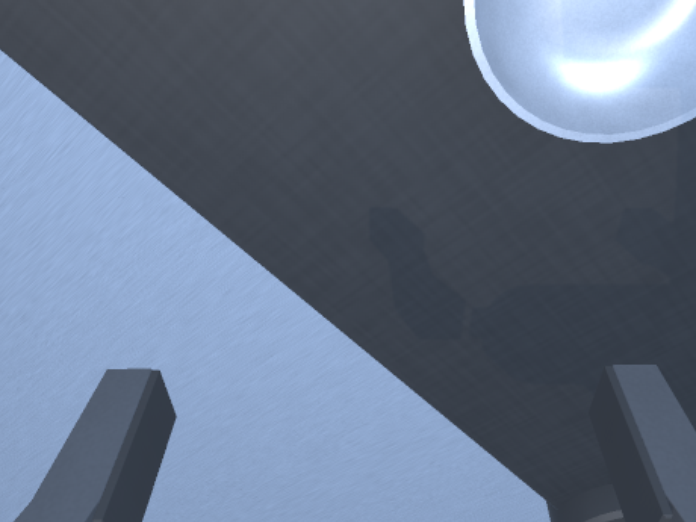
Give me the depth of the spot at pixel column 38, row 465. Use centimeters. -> around 186.4 centimeters
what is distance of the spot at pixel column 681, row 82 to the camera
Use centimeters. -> around 18.5 centimeters
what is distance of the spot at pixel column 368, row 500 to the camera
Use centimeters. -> around 187.0 centimeters
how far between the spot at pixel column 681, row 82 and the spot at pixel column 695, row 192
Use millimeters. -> around 59 millimeters
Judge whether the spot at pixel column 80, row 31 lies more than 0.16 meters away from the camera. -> yes
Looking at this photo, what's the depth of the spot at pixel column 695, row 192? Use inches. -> around 8.8 inches
